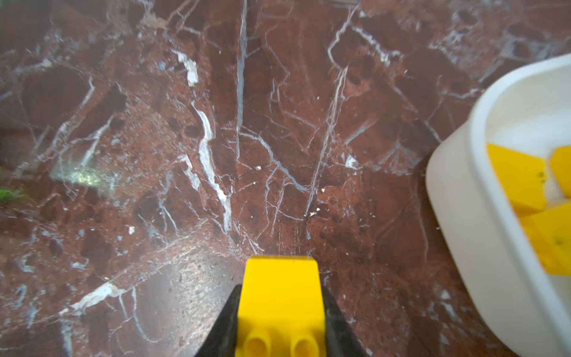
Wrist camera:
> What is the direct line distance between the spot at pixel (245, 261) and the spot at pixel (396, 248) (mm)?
114 mm.
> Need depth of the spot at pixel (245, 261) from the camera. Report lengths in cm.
15.8 cm.
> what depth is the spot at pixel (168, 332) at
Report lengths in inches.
5.9 in.
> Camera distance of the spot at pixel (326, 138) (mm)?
178 mm.
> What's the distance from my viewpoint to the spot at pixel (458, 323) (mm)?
134 mm.
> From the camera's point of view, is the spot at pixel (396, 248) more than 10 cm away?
Yep.
